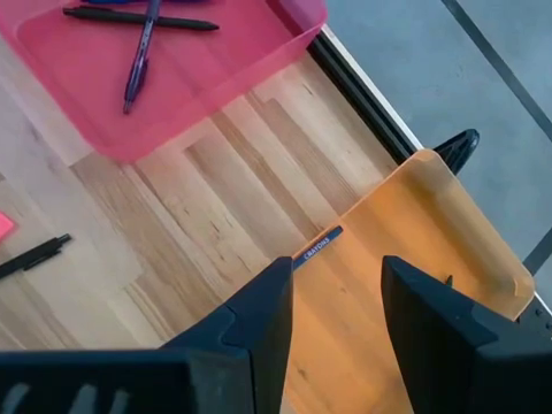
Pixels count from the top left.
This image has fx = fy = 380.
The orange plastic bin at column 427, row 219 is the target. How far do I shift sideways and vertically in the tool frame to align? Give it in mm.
127 mm right, 107 mm down.
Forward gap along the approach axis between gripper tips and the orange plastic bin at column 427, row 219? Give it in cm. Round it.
About 30 cm.
